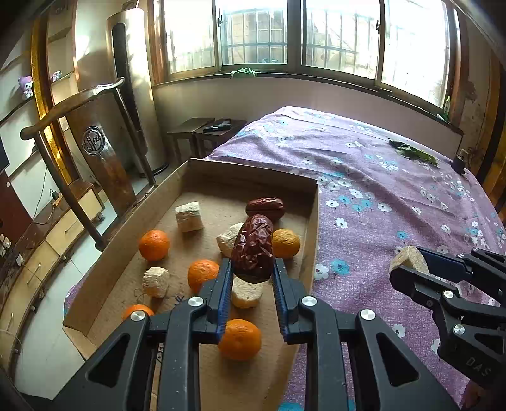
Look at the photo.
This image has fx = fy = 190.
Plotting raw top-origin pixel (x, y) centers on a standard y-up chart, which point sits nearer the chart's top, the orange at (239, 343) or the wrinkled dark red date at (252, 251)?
The orange.
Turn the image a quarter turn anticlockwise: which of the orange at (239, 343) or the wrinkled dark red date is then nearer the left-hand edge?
The wrinkled dark red date.
